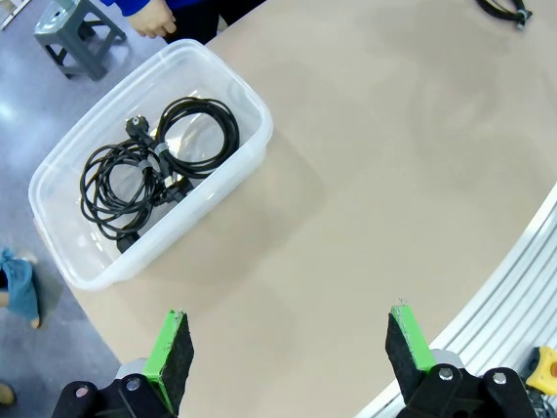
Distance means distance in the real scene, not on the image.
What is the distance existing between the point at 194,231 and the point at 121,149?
16.3 centimetres

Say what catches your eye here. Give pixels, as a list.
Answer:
- clear bin (256, 102)

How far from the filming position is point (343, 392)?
0.432 meters

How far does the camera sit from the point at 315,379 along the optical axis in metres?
0.441

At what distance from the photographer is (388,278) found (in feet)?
1.513

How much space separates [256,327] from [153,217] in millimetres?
221

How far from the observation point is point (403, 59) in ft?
1.755

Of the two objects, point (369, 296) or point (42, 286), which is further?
point (42, 286)

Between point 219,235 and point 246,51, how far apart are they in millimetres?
318

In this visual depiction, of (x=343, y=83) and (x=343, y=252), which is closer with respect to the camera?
(x=343, y=252)

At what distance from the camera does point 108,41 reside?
1.596 m

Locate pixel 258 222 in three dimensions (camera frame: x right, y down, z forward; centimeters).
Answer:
(-2.8, 1.8, 49.9)

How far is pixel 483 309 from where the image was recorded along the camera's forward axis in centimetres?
56.8

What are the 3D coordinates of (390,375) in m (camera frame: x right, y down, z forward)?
(0.153, 0.226, 0.429)

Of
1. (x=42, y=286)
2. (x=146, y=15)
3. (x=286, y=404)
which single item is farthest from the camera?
(x=42, y=286)

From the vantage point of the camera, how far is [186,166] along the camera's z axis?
468mm

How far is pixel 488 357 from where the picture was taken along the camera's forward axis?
54.6 centimetres

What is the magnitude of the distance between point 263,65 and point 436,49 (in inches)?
11.95
